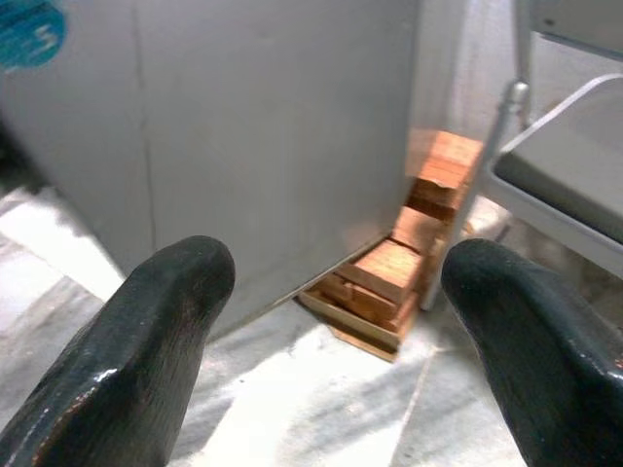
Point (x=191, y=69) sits 33.4 centimetres from the camera.
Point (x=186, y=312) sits 7.6 centimetres from the camera.
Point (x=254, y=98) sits 39.5 centimetres from the camera.
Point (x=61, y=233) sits 121.4 centimetres from the camera.
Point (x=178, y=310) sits 7.2 centimetres from the camera.
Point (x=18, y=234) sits 122.8 centimetres from the camera.
